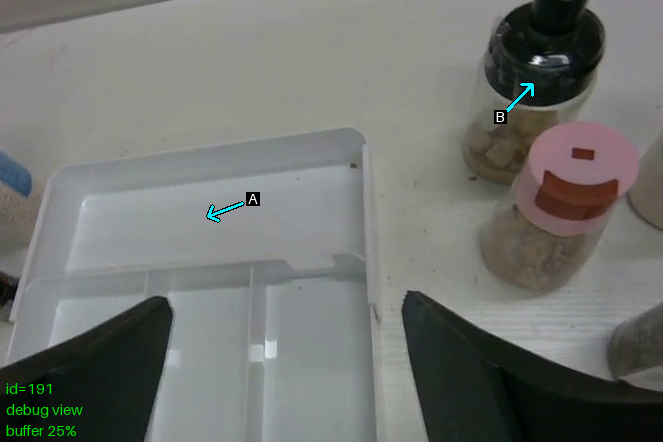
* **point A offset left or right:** Left: 7 centimetres
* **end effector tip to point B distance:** 19 centimetres
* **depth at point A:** 37 centimetres
